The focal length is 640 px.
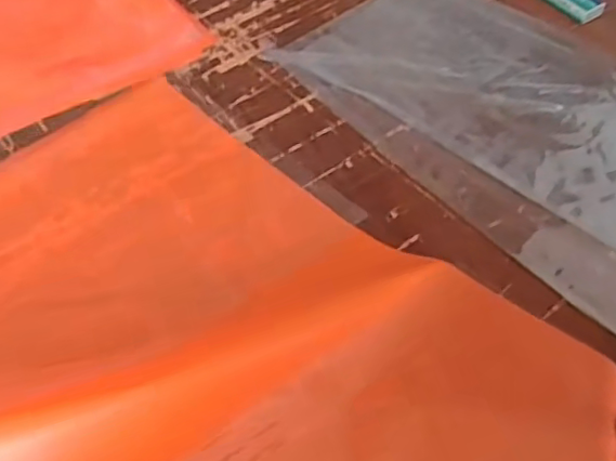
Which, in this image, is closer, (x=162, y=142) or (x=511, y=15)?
(x=162, y=142)

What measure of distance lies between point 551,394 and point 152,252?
0.255 meters

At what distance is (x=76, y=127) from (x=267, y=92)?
15.2cm

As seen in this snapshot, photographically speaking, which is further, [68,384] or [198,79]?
[198,79]

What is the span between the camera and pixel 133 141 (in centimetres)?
48.8

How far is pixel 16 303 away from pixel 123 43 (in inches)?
10.02

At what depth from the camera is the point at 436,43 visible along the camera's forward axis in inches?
22.53

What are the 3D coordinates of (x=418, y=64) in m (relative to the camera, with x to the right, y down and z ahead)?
(0.095, -0.142, 0.558)

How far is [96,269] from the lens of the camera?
41.2 cm

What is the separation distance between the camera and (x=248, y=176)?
464 mm

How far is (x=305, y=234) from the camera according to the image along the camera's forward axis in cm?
42.8

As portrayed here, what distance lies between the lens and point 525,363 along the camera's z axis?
31.9 centimetres

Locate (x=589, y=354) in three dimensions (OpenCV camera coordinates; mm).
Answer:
(134, 59, 302)

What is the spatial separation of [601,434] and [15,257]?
35.5cm

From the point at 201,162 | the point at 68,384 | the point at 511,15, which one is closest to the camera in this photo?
the point at 68,384

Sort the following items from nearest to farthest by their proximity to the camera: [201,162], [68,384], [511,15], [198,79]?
[68,384], [201,162], [198,79], [511,15]

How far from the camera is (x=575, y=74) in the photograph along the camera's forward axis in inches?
21.75

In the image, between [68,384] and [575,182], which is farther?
[575,182]

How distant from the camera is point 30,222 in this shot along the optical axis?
43.8 centimetres

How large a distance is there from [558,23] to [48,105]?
1.506 ft

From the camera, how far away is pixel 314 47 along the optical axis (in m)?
0.554

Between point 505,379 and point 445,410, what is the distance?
0.113 ft

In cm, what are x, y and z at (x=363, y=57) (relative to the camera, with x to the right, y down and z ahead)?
(4.8, -14.8, 55.9)
